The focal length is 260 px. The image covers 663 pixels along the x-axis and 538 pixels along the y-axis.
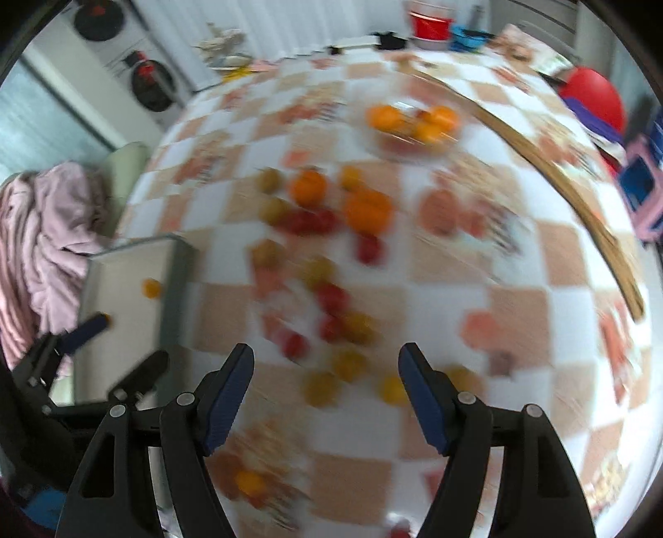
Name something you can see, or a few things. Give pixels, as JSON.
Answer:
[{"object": "wooden stick", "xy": [560, 186]}]

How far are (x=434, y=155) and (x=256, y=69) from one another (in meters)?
2.161

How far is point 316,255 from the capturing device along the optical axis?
0.214 metres

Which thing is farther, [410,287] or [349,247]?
[349,247]

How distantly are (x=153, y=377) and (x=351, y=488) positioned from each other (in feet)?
0.529

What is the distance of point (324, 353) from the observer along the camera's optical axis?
186 mm

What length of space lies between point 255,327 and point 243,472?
128 mm

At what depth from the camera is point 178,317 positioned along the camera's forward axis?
0.221 metres

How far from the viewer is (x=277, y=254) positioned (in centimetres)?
21.1

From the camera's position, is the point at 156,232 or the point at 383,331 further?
the point at 156,232

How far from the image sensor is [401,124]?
8.39 inches

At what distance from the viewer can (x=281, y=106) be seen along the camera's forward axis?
0.311 m

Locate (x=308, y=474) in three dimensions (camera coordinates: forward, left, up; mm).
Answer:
(157, 13, -149)

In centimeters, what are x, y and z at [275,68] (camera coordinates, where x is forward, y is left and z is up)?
(37.4, 10.1, 43.5)

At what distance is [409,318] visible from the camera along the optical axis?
0.588 feet

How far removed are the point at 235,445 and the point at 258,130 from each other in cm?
37.3

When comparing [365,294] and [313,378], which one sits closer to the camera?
[313,378]

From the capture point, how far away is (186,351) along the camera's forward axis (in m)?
0.217
